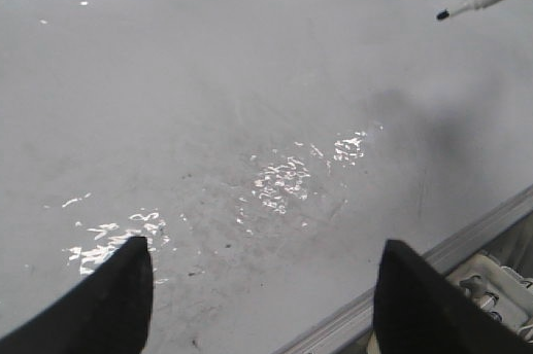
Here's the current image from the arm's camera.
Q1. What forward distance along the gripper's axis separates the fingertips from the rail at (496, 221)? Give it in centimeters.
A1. 26.3 cm.

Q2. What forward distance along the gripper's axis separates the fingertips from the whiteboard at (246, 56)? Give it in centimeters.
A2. 21.1 cm.

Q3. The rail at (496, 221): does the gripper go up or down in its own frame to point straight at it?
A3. Down.

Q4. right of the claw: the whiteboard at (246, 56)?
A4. Nope.

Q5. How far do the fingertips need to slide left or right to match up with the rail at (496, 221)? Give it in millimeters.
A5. Right: 188 mm.

